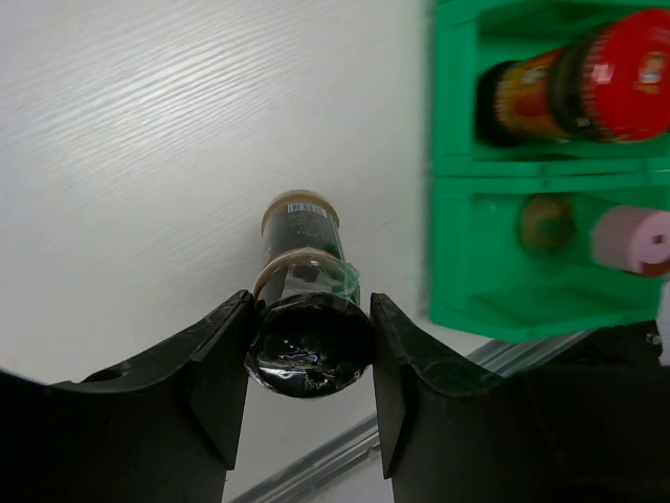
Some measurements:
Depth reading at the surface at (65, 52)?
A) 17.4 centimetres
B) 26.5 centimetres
B)
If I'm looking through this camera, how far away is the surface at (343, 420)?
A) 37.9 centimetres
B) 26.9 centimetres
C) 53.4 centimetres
A)
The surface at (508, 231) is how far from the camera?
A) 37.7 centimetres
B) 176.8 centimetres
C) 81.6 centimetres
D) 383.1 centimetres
A)
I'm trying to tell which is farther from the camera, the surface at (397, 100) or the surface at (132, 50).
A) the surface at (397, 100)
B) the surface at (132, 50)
A)
